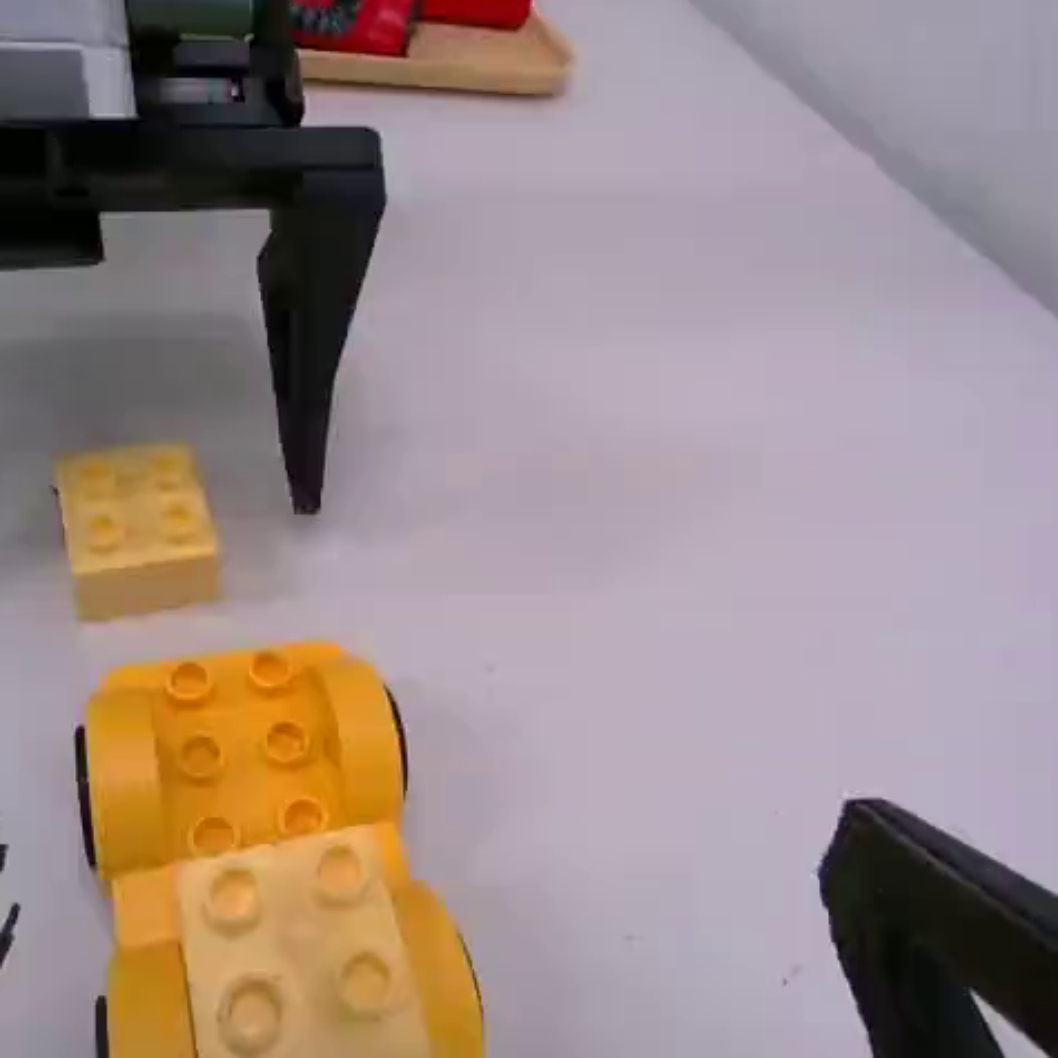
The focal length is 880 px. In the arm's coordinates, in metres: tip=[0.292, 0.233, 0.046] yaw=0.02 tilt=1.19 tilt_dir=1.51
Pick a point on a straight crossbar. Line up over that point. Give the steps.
Straight crossbar: pixel (101, 172)
Going straight down, the gripper lands at: (359, 969)
Gap right in the picture: about -0.063 m
Gap up in the picture: about 0.130 m
Picture right, in the arm's axes = (cos(yaw), sin(yaw)) = (cos(0.02), sin(0.02)) = (1.000, 0.020)
Picture up, in the arm's axes = (-sin(yaw), cos(yaw)) = (-0.020, 1.000)
Move = gap right * picture right + gap up * picture up = -0.063 * (1.000, 0.020) + 0.130 * (-0.020, 1.000) = (-0.066, 0.129) m
New position = tip + move = (0.292, 0.233) + (-0.066, 0.129) = (0.226, 0.362) m
Distance to move = sqrt((-0.066)^2 + 0.129^2) = 0.145 m
Lined up before the move (within 0.02 m)? 0.145 >= 0.02, so no
